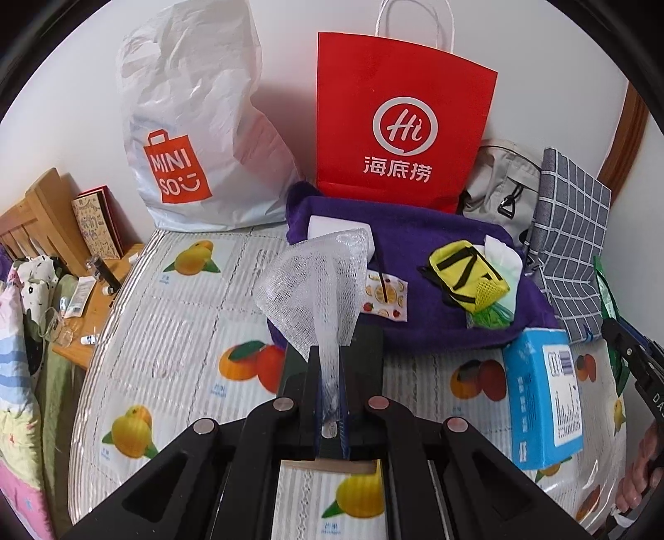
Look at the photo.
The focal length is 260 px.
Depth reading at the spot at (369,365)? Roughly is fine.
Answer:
19 centimetres
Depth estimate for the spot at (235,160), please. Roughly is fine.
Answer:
24 centimetres
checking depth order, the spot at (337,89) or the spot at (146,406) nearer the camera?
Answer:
the spot at (146,406)
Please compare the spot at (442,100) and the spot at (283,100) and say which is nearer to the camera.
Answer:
the spot at (442,100)
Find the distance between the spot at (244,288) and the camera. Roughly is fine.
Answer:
30 centimetres
